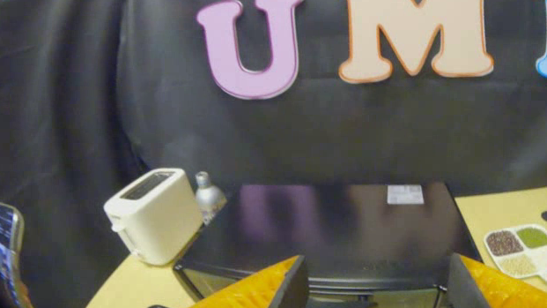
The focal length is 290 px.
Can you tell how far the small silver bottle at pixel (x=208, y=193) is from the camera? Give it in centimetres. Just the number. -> 59.3
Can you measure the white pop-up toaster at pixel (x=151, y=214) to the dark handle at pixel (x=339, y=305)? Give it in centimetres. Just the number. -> 43.4
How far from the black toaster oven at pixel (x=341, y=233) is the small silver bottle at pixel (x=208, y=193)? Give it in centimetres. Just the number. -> 35.9
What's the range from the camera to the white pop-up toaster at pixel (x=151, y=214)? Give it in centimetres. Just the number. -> 53.6
